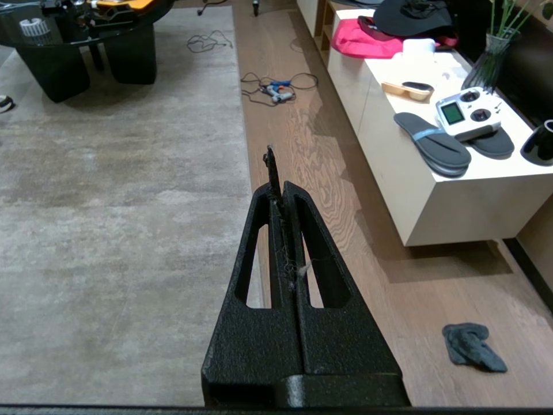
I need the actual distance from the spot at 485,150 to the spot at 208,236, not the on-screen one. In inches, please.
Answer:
It's about 35.5 inches.
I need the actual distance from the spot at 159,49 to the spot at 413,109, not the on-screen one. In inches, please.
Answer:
It's about 67.0 inches.
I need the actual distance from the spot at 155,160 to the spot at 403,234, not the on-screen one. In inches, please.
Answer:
It's about 41.3 inches.
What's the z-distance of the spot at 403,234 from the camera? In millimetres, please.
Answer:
It's 1214 millimetres away.
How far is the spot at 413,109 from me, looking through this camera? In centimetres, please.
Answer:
Approximately 121.3 centimetres.
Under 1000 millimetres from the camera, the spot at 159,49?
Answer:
no
